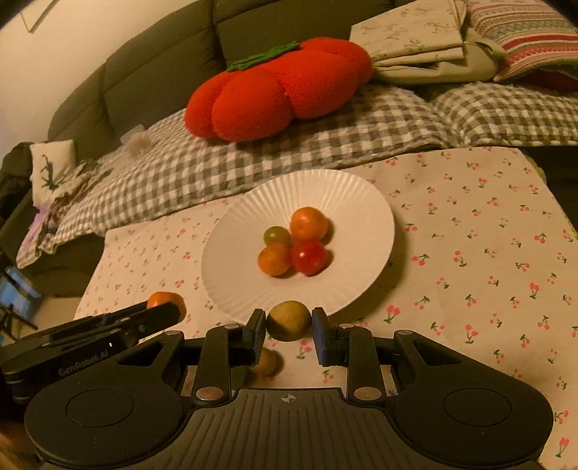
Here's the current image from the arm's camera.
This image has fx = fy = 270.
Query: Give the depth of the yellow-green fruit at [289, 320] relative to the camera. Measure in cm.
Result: It's roughly 12 centimetres from the lens.
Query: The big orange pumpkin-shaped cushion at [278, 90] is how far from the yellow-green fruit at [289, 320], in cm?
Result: Roughly 34 centimetres in a straight line.
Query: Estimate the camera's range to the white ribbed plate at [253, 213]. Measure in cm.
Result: I'd say 34 centimetres.
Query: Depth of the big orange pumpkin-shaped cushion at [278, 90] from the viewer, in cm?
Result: About 34 centimetres.
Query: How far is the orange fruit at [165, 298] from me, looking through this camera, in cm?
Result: 19 centimetres, roughly.
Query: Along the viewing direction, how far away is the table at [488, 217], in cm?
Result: The camera is 25 centimetres from the table at [488, 217].
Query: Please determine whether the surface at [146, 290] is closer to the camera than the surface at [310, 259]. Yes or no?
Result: No
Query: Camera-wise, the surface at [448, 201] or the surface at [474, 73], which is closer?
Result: The surface at [448, 201].
